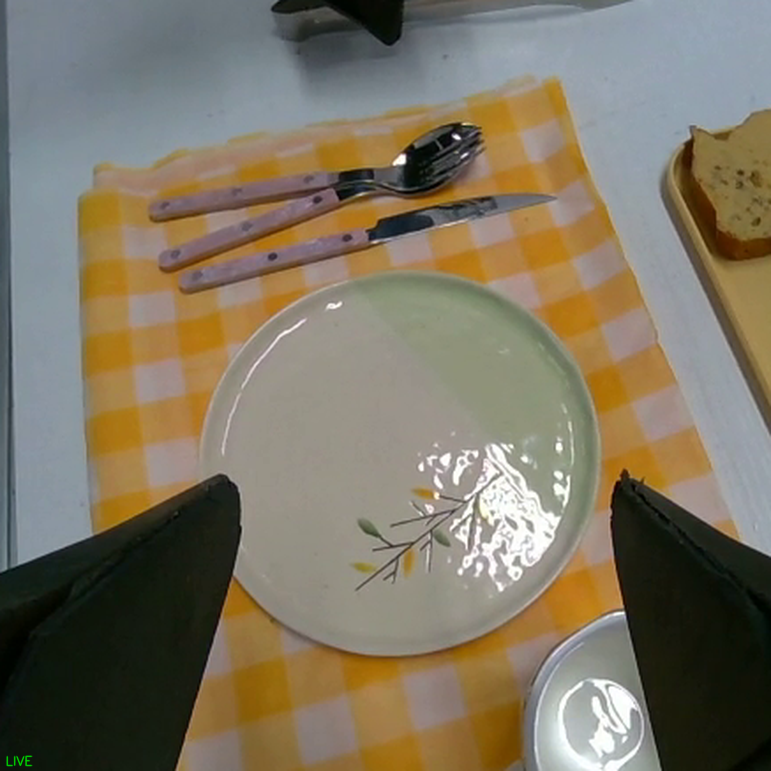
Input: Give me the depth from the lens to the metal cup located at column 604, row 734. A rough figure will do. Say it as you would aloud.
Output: Thirty-one centimetres
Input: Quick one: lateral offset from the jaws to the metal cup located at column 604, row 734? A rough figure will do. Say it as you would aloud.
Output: Right: seven centimetres
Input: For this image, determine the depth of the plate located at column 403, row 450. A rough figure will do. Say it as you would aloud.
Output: Thirty-seven centimetres
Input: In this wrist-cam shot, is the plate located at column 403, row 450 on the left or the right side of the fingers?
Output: Left
